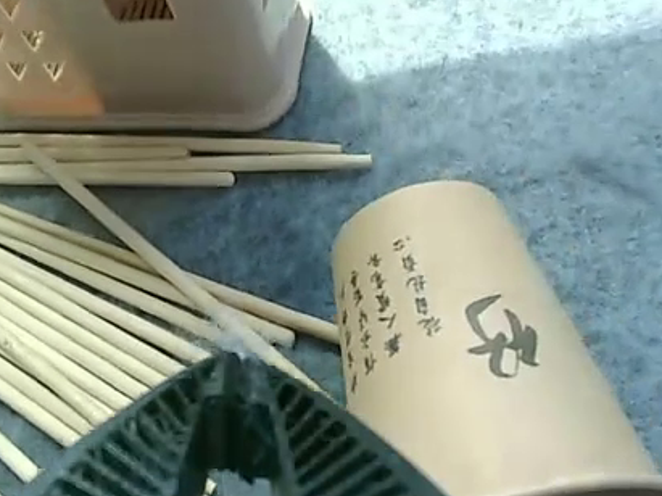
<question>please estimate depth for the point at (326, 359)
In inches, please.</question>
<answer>It's 9.2 in away.</answer>
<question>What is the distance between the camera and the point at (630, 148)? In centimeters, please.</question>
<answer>It's roughly 25.1 cm from the lens.</answer>
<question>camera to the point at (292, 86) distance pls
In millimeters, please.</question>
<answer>Maybe 279 mm.</answer>
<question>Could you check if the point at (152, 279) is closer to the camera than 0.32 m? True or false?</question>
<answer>True.</answer>
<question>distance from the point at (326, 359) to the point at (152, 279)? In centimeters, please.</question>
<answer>Approximately 6.8 cm.</answer>
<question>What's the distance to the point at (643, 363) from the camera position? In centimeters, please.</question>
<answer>The point at (643, 363) sits about 21.8 cm away.</answer>
